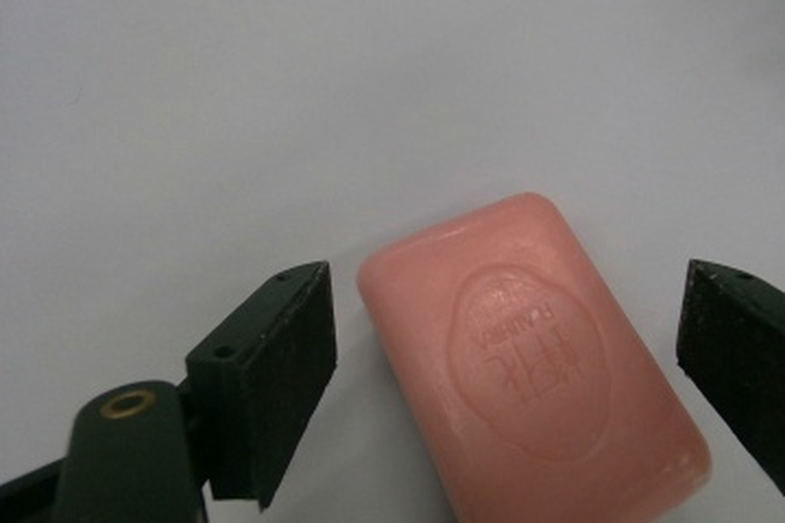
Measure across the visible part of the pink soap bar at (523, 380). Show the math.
Actual size ≈ 5.1 cm
Opposite edges: (420, 425), (636, 332)
Size in pixels = √((636 − 420)² + (425 − 332)²) = 235 px
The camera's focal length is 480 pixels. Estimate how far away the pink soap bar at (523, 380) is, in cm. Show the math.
Distance from the camera = focal length × actual size / size in pixels = 480 × 5.1 / 235 = 10.4 cm
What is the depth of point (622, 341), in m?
0.104
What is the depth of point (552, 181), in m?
0.152
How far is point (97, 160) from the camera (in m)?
0.147
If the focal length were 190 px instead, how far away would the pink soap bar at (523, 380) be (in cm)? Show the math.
Distance from the camera = focal length × actual size / size in pixels = 190 × 5.1 / 235 = 4.1 cm
